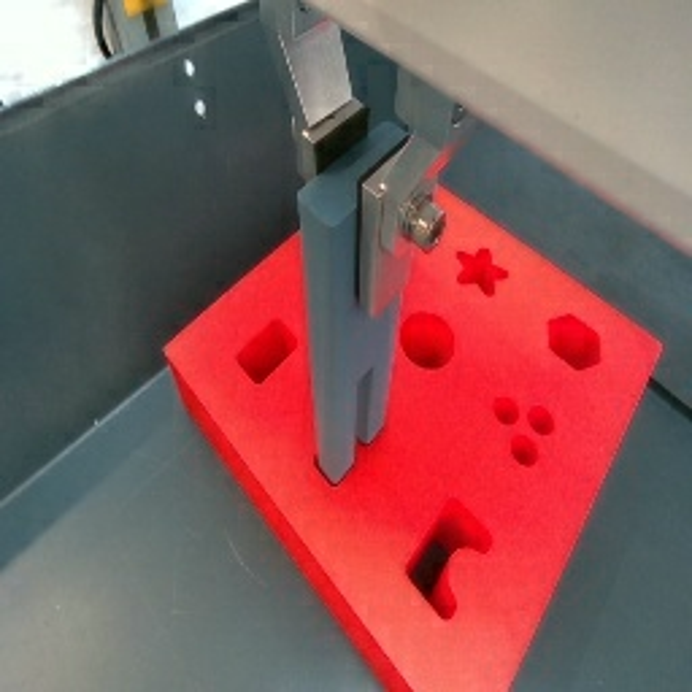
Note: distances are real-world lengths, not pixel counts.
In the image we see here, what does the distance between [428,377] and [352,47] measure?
21.5 centimetres

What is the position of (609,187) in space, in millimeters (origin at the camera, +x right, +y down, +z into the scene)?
(43, -19, 65)

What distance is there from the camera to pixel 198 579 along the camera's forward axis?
0.245 m

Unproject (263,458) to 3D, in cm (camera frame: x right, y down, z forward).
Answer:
(-4.0, 4.6, 22.8)

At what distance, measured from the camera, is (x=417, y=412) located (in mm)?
244

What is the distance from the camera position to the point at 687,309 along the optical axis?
11.80 inches

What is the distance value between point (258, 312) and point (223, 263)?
7.2cm

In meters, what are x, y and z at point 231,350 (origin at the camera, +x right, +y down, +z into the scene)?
(-0.067, 0.002, 0.262)

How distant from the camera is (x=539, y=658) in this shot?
0.754 feet

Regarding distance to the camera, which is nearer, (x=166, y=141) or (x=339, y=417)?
(x=339, y=417)

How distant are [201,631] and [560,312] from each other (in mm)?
269

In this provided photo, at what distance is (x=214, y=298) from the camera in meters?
0.334

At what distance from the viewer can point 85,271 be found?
0.260 metres

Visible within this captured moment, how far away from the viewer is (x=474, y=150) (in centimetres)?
38.2

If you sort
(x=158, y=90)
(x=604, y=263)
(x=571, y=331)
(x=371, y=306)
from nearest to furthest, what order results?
(x=371, y=306) < (x=158, y=90) < (x=571, y=331) < (x=604, y=263)

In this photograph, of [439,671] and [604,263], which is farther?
[604,263]

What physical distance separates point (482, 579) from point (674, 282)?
0.774 feet

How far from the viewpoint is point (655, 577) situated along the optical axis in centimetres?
25.1

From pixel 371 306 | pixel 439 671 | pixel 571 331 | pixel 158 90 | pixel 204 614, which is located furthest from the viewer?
pixel 571 331

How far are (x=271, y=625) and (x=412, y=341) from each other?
0.160 m

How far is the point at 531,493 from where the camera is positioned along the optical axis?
0.727 feet

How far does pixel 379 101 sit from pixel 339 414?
275 mm

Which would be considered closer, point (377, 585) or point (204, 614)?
point (377, 585)
